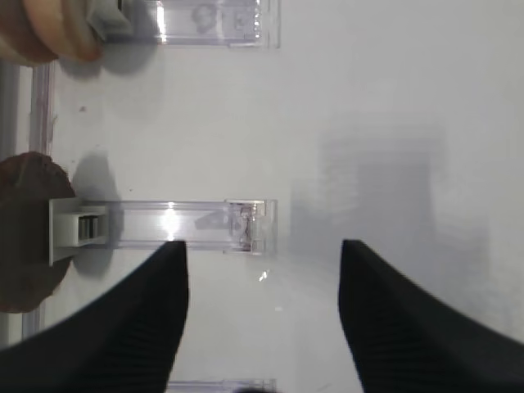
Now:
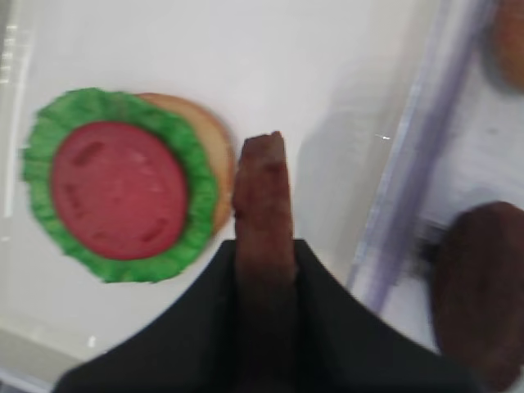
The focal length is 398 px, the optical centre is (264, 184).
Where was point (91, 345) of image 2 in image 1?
out of view
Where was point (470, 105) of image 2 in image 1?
[51, 93]
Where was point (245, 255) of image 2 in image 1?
moved
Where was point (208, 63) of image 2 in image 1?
out of view
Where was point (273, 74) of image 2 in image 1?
out of view
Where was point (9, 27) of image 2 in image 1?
out of view
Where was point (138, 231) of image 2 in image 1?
out of view
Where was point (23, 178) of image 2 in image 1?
out of view
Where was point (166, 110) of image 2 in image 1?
out of view
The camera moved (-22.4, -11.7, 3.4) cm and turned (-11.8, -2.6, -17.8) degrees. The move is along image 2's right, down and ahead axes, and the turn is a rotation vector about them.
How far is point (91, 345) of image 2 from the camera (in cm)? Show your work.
Same point in image 1: out of view, so can't triangulate
Depth by eye ≈ 28.3 cm
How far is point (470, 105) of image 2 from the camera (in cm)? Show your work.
Same point in image 1: (51, 93)
Lens distortion: small
Without the rotation = (51, 93) rotated by (11.8, 2.6, 17.8) degrees = (109, -59)
Parallax in x = 109 - 470 = -361 px
Pixels from centre = 109 - 264 = -155 px
Depth = (focal length * move right - pixels from centre * move ahead) / parallax = (398 * (-22.4) - (-155) * 3.4) / (-361) = (-8915.2 - (-527)) / (-361) = -8388.2 / (-361) = 23.2 cm
